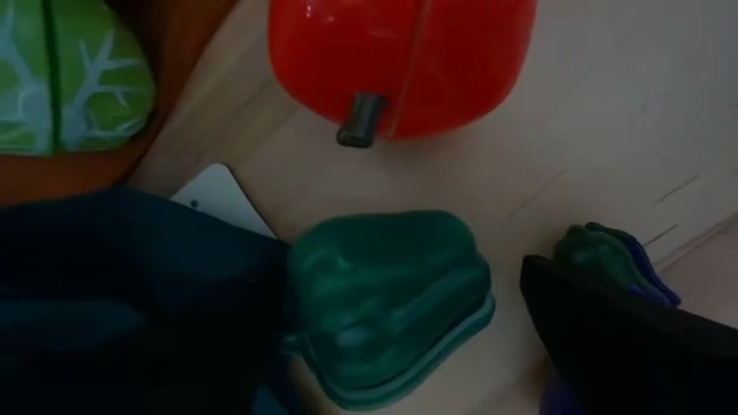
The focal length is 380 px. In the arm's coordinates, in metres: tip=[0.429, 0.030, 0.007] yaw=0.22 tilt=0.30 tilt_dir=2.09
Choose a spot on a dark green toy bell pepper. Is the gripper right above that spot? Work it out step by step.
Dark green toy bell pepper: at (386, 301)
Going straight down, the gripper lands at: (406, 275)
Gap right in the picture ≈ -0.004 m
Gap up in the picture ≈ 0.001 m
Picture right, in the arm's axes = (cos(yaw), sin(yaw)) = (cos(0.22), sin(0.22)) = (0.976, 0.218)
Picture up, in the arm's axes = (-sin(yaw), cos(yaw)) = (-0.218, 0.976)
Move = gap right × picture right + gap up × picture up = -0.004 × (0.976, 0.218) + 0.001 × (-0.218, 0.976) = (-0.004, 0.000) m
New position = tip + move = (0.429, 0.030) + (-0.004, 0.000) = (0.425, 0.030) m
Length of the move = √((-0.004)² + 0.000²) = 0.004 m
Lined up (within 0.02 m)? 0.004 < 0.02, so yes
